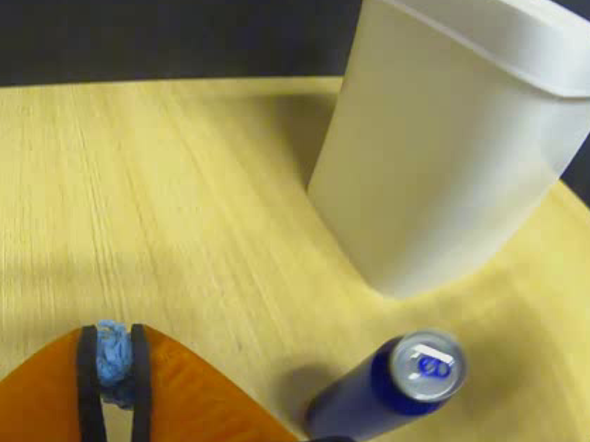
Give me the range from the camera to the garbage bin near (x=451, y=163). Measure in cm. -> 31.8 centimeters
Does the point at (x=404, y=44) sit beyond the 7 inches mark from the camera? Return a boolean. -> true
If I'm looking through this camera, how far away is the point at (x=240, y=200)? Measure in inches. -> 17.9 inches
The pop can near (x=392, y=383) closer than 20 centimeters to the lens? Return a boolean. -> false
